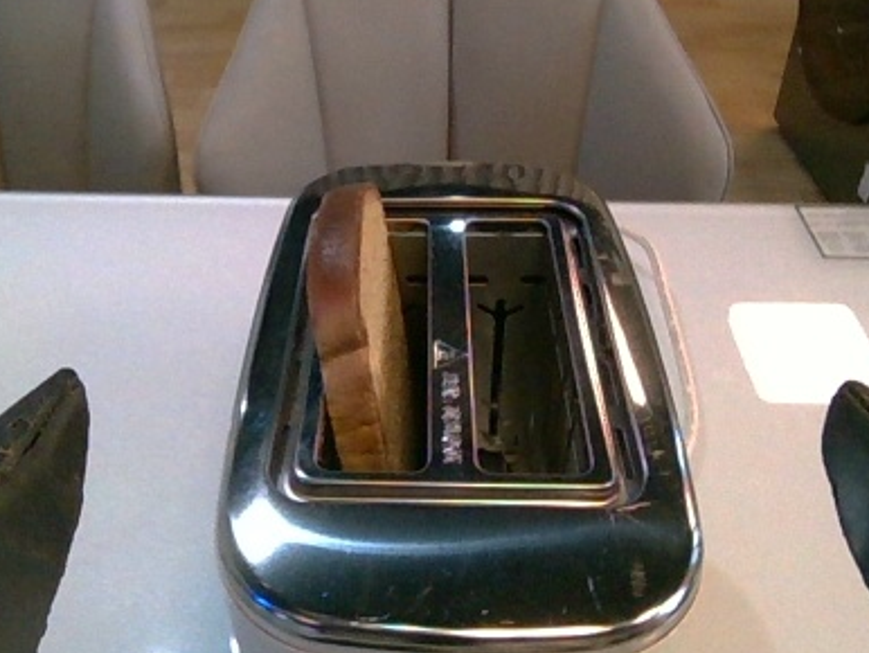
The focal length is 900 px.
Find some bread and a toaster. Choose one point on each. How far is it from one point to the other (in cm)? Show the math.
Bread: at (352, 296), depth ≈ 30.9 cm
Toaster: at (478, 591), depth ≈ 25.7 cm
Offset across the image ≈ 8.9 cm
Depth offset = 30.9 - 25.7 = 5.2 cm
Straight-line distance = √(offset across the image² + depth offset²) = √(8.9² + 5.2²) = 10.3 cm
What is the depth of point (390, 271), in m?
0.388
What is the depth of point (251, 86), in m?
0.854
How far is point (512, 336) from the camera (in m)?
0.451
